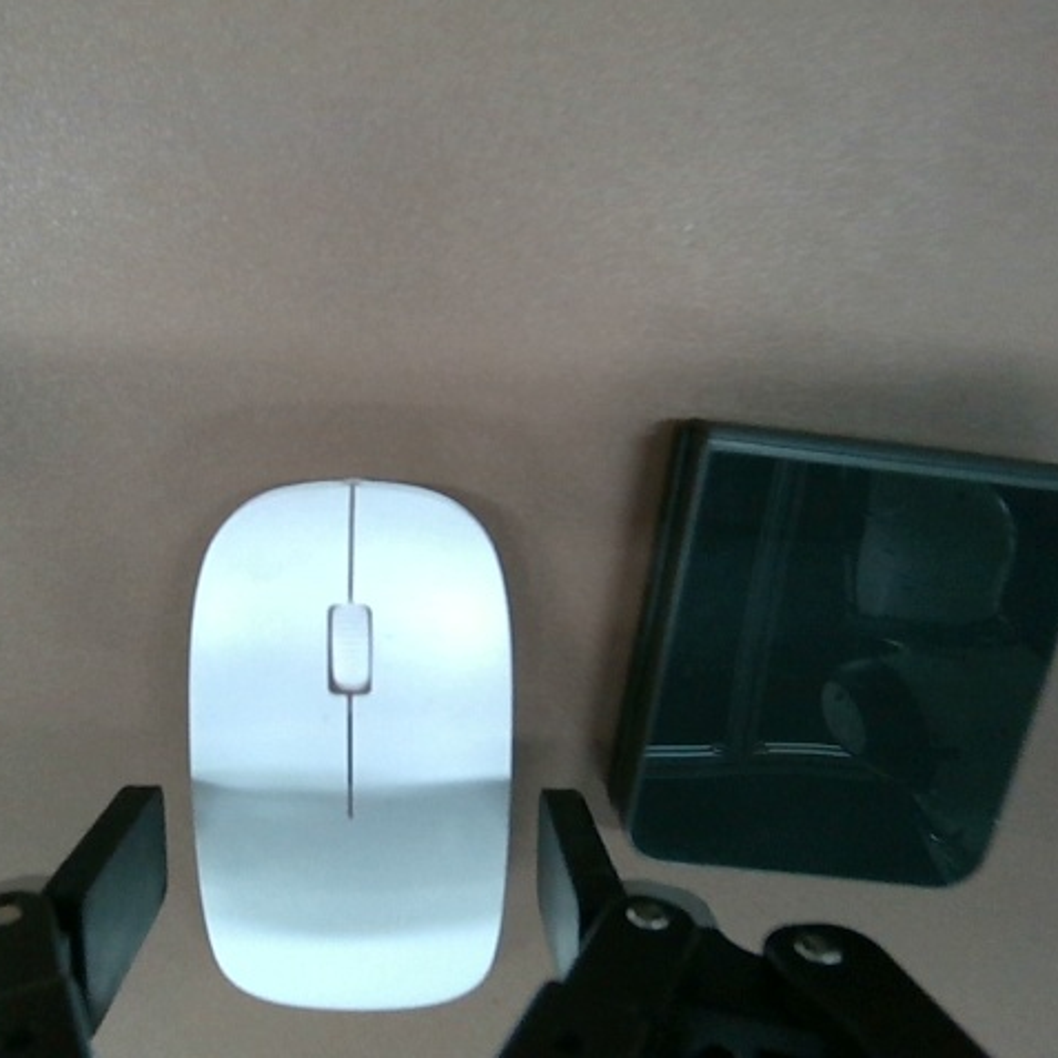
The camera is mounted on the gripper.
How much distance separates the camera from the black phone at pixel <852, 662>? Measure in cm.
15.3
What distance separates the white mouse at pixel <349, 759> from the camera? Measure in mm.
145
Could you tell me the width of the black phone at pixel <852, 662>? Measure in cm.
7.3
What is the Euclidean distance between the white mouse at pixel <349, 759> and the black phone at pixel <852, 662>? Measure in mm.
91
